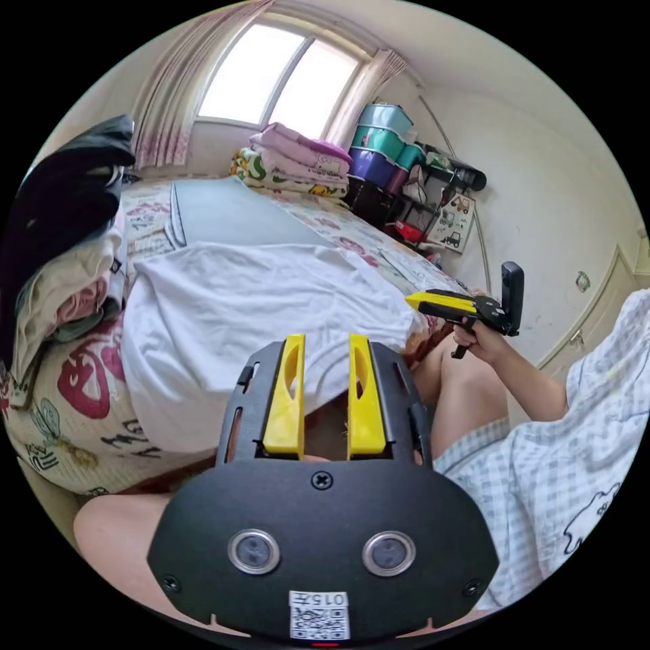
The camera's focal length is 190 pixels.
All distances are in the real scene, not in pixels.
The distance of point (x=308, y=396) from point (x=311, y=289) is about 28.0 centimetres.
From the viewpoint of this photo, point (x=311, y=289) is 46.7 centimetres away.
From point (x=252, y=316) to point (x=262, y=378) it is 27.9 centimetres.
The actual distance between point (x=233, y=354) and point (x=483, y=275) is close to 293.5 centimetres.
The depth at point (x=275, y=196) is 123.8 centimetres.
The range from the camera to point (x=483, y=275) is 198.3 centimetres.
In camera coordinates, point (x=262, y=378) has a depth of 8.7 centimetres.
